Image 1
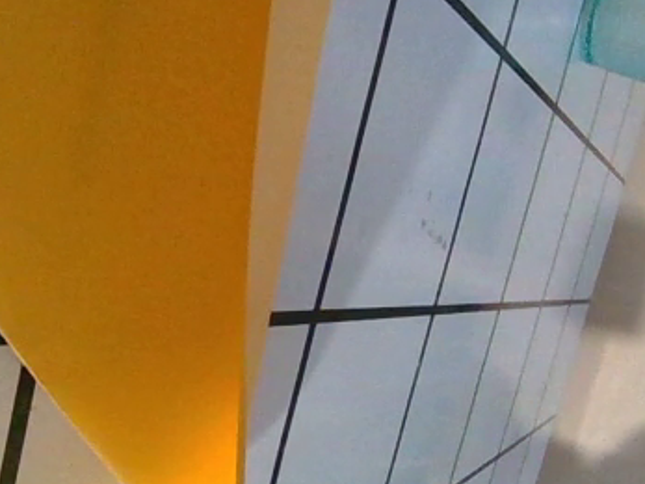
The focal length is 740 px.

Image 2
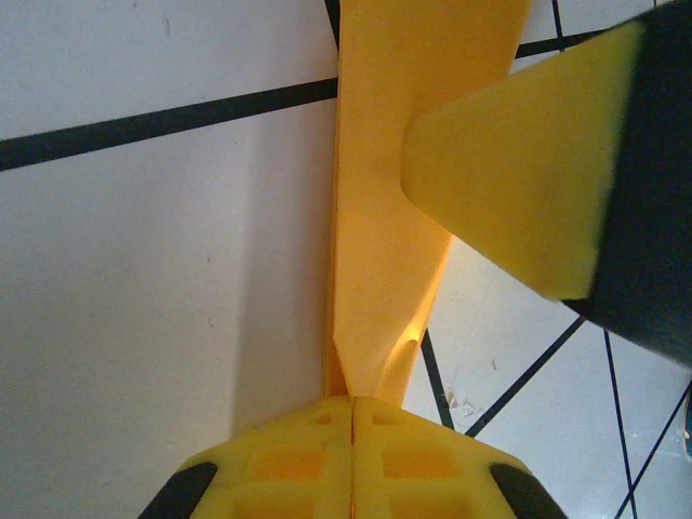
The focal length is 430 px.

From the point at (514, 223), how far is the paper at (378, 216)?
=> 3.8 centimeters
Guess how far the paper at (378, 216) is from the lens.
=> 9.4 centimeters
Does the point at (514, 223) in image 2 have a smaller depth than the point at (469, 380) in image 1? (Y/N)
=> Y
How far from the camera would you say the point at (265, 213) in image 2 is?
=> 8.3 centimeters
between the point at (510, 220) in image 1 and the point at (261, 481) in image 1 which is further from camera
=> The point at (510, 220) in image 1
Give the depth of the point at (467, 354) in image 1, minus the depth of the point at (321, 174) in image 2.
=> 26.1 centimeters
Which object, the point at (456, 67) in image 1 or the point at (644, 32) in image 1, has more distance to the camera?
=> The point at (644, 32) in image 1
